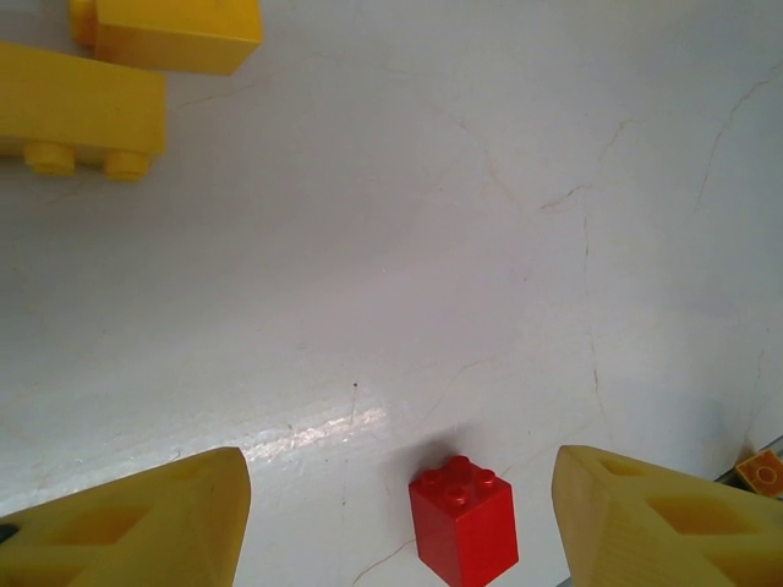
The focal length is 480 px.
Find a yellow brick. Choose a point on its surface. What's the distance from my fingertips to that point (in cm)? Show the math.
Where the fingertips would meet: pixel (400, 471), depth ≈ 9.4 cm
Yellow brick: pixel (71, 109), depth ≈ 10.6 cm
Forward = object depth − fingertip depth = 10.6 − 9.4 = 1.2 cm
Right of the fingertips ≈ -7.3 cm
Down from the fingertips ≈ -7.6 cm
Distance = √(forward² + right² + down²) = √(1.2² + (-7.3)² + (-7.6)²) = 10.6 cm
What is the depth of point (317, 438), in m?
0.183
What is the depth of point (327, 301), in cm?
18.0
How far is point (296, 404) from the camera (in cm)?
17.7
